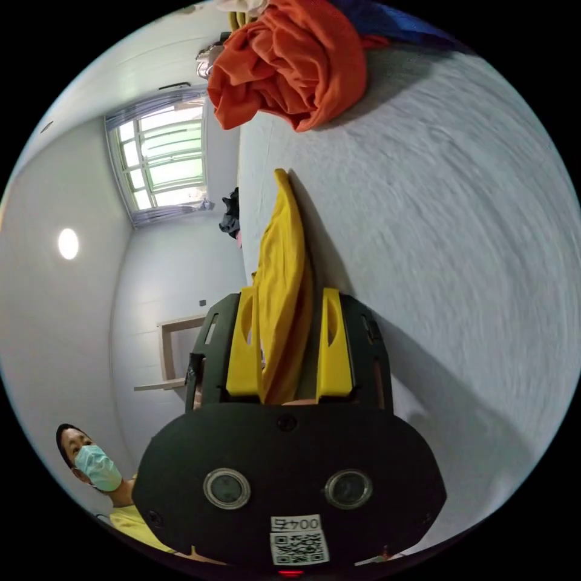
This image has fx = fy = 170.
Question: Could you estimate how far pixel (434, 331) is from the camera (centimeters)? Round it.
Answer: 13 centimeters

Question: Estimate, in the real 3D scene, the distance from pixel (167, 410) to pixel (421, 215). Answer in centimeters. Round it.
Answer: 388 centimeters

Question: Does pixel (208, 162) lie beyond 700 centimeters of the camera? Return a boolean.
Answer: false

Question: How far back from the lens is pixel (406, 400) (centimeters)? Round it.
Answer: 16 centimeters

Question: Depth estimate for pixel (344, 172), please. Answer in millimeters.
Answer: 189 millimeters

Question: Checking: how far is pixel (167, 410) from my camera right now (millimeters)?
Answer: 2181 millimeters

